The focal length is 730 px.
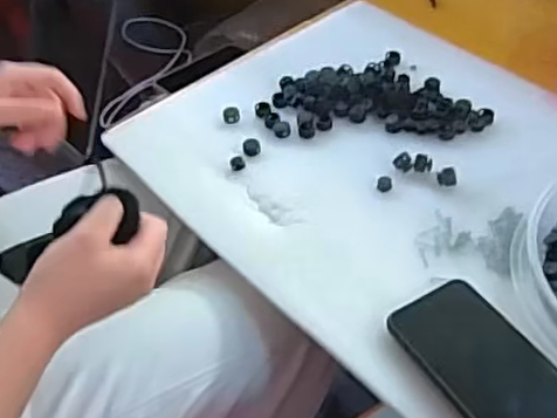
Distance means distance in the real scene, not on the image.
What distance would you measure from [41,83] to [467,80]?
0.428 meters

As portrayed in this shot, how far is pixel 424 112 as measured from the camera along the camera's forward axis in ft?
2.361

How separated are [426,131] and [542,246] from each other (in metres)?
0.176

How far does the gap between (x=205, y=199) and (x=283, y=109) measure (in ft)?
0.442

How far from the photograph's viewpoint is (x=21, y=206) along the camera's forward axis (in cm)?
73.9

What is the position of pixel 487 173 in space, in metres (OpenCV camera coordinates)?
(0.192, -0.033, 0.668)

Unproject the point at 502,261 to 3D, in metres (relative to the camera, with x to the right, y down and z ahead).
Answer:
(0.182, 0.042, 0.593)

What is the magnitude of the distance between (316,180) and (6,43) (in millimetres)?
1558

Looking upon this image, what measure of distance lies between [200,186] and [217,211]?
37mm

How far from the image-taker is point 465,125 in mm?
712

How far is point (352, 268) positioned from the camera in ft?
1.986

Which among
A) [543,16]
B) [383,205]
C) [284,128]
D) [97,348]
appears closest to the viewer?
[97,348]

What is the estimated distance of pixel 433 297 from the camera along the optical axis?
0.565m

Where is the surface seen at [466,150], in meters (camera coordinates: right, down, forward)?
(0.179, -0.056, 0.693)

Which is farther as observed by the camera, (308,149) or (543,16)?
(543,16)

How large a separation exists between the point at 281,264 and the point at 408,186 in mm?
142

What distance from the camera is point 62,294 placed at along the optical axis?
481 mm

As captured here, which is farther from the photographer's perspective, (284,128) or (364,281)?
(284,128)

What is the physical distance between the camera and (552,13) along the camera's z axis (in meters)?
0.850

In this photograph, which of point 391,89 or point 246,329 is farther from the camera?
point 391,89

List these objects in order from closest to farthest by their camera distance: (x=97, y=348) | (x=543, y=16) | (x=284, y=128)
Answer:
(x=97, y=348) → (x=284, y=128) → (x=543, y=16)

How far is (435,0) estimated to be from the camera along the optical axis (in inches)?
35.33

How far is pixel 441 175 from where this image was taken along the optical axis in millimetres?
661
